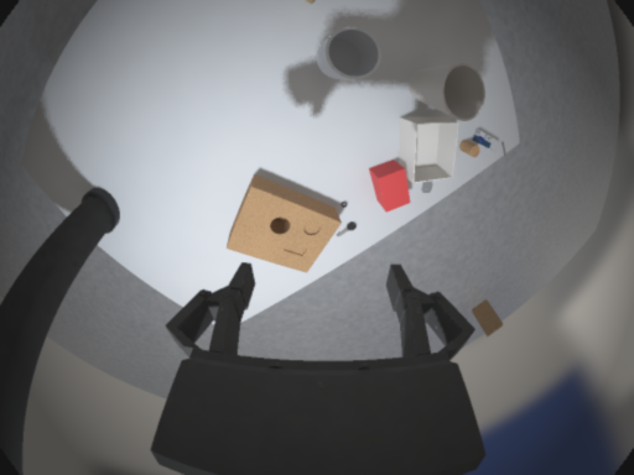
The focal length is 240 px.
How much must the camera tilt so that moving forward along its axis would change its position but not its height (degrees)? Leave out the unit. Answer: 52
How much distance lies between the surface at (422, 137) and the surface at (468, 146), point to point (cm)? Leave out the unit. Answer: 9.2
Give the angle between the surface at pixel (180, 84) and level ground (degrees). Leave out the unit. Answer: 0
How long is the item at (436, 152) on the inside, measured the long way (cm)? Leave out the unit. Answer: 9.0
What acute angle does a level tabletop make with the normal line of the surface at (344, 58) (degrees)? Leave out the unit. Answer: 90
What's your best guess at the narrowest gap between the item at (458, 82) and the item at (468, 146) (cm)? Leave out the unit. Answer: 10.2
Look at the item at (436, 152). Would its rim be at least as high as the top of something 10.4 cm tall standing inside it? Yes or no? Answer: No.
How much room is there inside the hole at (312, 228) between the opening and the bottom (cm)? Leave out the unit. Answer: 0.5
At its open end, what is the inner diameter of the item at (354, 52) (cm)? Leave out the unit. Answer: 5.8
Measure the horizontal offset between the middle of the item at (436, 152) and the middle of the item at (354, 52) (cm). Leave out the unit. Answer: 19.0
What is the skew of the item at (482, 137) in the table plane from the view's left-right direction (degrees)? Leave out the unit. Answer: 12
